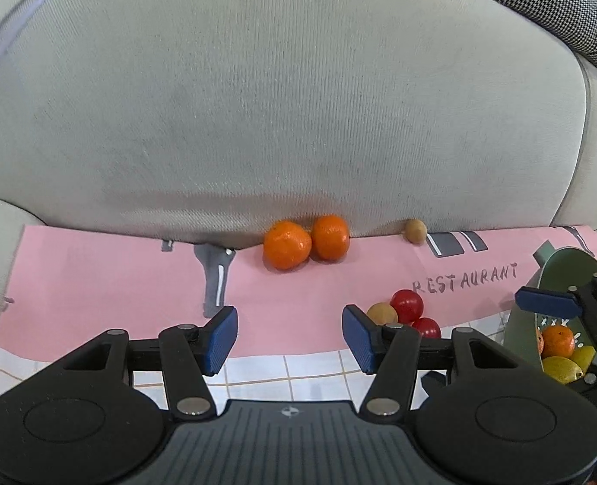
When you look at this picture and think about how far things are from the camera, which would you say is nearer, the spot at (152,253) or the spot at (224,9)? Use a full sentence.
Looking at the spot at (152,253) and the spot at (224,9), what sits nearer the lens is the spot at (224,9).
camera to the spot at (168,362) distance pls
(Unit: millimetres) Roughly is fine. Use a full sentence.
The photo places the spot at (168,362) at a depth of 78mm.
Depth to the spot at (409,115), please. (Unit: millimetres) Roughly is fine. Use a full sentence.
In camera coordinates, the spot at (409,115) has a depth of 279mm.
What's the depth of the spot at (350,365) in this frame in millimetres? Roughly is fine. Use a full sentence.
In camera coordinates, the spot at (350,365) has a depth of 254mm.
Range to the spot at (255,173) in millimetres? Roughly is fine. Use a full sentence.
Along the camera's viewing axis, the spot at (255,173) is 287mm out.
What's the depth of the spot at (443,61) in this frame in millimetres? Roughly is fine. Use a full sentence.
Measured from the camera, the spot at (443,61) is 255mm away.
